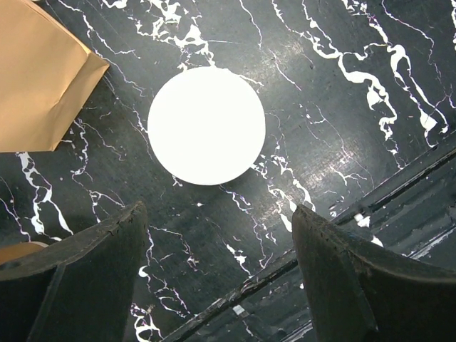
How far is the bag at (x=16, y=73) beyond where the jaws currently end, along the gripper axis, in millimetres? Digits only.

109

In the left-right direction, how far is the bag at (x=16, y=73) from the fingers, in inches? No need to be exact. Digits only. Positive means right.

-6

